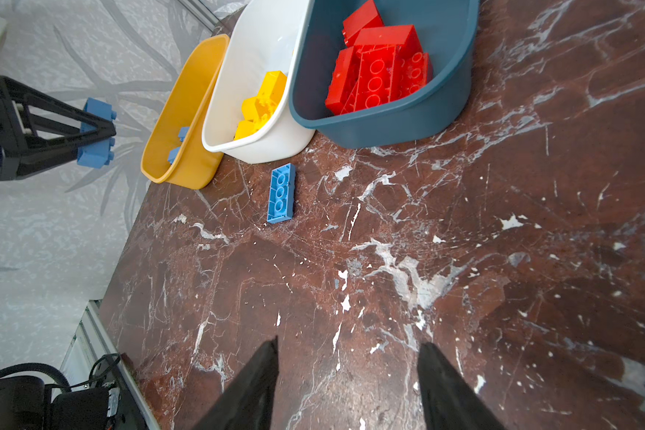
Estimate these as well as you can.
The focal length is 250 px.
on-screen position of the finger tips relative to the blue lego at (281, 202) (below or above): Below.
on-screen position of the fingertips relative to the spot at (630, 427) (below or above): Above.
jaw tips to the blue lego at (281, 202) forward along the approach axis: 207 mm.
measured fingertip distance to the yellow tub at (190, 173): 385 mm.
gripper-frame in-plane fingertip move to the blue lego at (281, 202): Left by 71 mm, down by 37 mm.
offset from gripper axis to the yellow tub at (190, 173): Left by 231 mm, down by 36 mm.
